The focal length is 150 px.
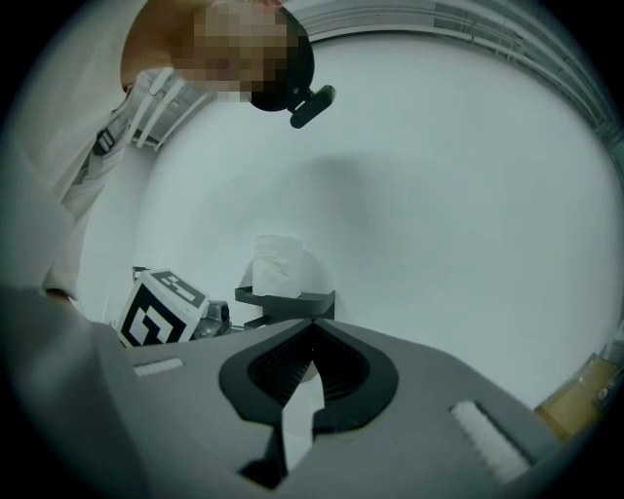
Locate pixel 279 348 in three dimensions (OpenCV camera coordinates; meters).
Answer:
(-0.017, 0.051, 0.064)

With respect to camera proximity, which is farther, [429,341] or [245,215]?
[245,215]

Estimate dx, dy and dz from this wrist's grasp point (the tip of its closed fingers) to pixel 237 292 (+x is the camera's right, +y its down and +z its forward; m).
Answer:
(-0.129, 0.030, 0.135)

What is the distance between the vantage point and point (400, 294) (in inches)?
9.45

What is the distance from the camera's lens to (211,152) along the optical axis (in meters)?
0.53

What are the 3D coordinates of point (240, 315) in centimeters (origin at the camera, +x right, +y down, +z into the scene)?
(-19.1, 17.9, 34.2)

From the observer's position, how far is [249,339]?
0.07m

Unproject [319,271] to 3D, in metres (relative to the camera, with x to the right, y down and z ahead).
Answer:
(0.012, 0.050, 0.295)

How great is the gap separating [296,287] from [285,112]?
1.897 feet

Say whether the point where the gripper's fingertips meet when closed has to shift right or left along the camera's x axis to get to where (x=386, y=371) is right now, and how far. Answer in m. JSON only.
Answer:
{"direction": "right", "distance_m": 0.035}

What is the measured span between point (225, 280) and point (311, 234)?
0.28 meters

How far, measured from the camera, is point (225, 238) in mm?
395

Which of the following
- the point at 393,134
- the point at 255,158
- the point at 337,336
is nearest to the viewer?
the point at 337,336

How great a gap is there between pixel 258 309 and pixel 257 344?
0.989 feet

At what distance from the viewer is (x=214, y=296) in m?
0.38

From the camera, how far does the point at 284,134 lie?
0.39 meters

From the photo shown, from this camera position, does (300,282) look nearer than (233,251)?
Yes

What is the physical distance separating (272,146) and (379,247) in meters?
0.42

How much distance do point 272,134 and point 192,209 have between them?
43.1 cm

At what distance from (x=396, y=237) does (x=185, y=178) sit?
944mm

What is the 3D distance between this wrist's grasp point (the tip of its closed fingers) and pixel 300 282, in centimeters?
19.9

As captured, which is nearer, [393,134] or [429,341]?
[429,341]

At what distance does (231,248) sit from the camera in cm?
38.1

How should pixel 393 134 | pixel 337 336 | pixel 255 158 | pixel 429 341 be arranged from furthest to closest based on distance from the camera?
pixel 255 158 > pixel 393 134 > pixel 429 341 > pixel 337 336

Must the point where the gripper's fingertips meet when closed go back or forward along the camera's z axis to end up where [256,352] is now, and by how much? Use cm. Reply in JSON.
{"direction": "back", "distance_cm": 5.0}

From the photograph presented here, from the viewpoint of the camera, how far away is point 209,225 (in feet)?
1.42

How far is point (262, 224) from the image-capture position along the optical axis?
1.170 feet
